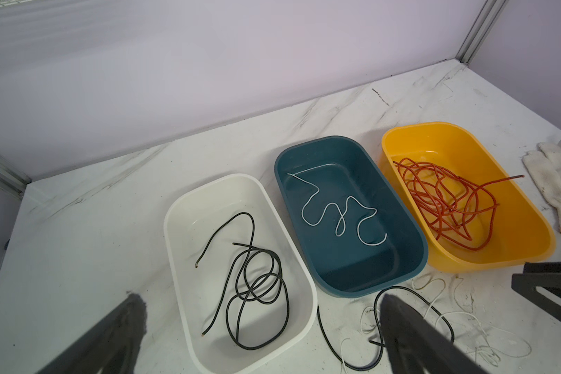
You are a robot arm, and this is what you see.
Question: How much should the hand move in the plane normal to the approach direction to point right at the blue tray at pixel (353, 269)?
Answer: Right 138 millimeters, then down 194 millimeters

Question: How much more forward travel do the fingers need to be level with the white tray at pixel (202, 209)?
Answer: Approx. 284 millimeters

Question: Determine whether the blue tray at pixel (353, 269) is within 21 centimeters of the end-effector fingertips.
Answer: No

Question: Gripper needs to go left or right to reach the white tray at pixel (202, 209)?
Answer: Left

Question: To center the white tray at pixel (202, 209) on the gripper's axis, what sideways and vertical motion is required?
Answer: Left 105 millimeters, then down 149 millimeters

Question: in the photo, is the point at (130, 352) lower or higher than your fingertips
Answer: Lower

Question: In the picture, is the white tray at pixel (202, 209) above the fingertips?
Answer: Yes

